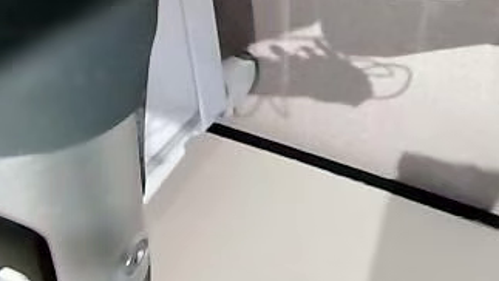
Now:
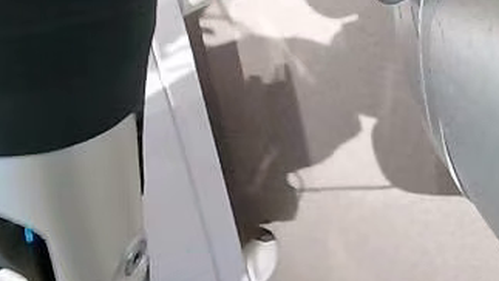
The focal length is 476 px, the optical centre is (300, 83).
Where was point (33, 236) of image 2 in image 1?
on the gripper
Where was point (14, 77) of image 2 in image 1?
on the gripper
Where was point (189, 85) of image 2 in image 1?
out of view
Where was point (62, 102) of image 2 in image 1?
on the gripper
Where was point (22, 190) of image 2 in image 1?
on the gripper
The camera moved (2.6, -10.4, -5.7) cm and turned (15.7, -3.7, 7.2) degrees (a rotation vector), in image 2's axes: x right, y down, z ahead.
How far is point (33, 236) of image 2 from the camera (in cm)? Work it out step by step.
Match in image 1: it moves with the camera, so can't triangulate
Estimated depth ≈ 6.8 cm
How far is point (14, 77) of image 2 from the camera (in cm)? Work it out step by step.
Match in image 1: it moves with the camera, so can't triangulate
Estimated depth ≈ 5.3 cm
